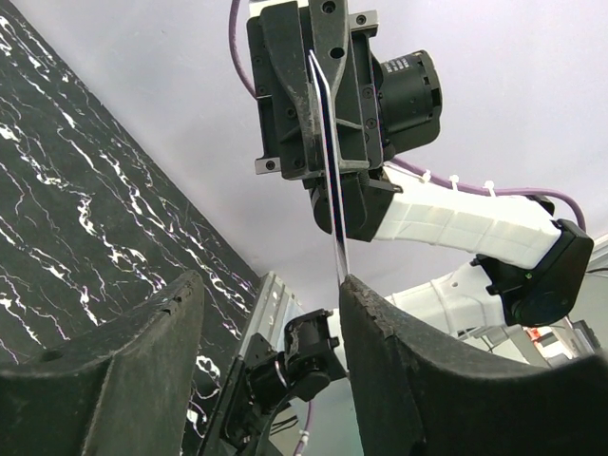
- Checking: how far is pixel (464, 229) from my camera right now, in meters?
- 0.402 meters.
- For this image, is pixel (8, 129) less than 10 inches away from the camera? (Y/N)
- N.
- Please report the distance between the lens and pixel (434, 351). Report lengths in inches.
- 3.1 inches.
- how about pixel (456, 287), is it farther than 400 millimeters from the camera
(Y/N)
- Y.
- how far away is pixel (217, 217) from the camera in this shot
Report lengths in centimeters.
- 75.8 centimeters.
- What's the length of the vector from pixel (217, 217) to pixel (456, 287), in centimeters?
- 44.5 centimeters.
